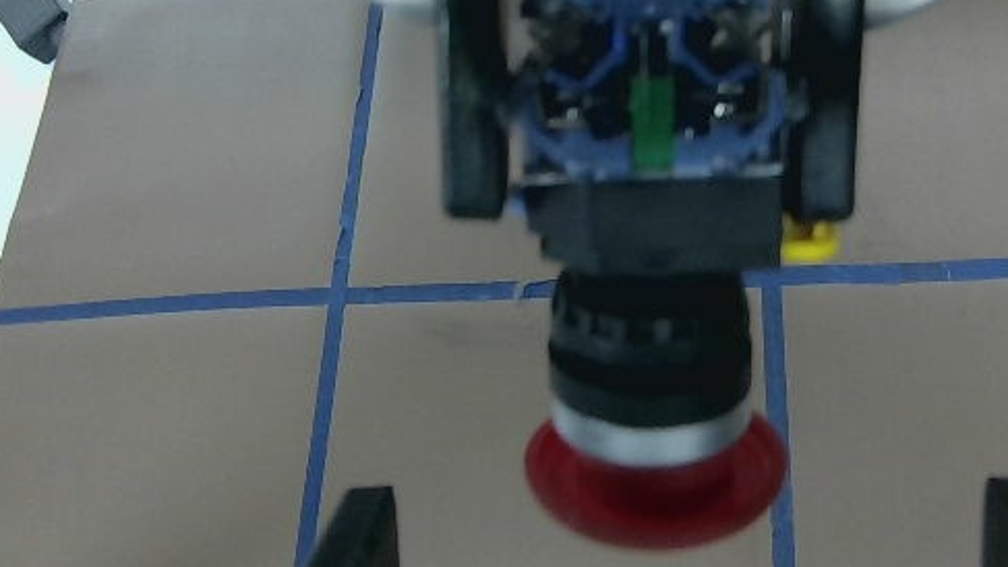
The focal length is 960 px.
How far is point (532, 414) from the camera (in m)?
0.484
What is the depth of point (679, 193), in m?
0.180
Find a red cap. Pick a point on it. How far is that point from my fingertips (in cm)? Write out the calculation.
Where the fingertips would meet: pixel (682, 502), depth ≈ 16.0 cm
Red cap: pixel (700, 501), depth ≈ 23.2 cm
Forward = object depth - fingertip depth = 23.2 - 16.0 = 7.2 cm
Right of the fingertips ≈ 1.0 cm
Down from the fingertips ≈ 2.6 cm
Distance = sqrt(forward^2 + right^2 + down^2) = sqrt(7.2^2 + 1.0^2 + 2.6^2) = 7.7 cm
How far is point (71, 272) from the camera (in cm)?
58.0
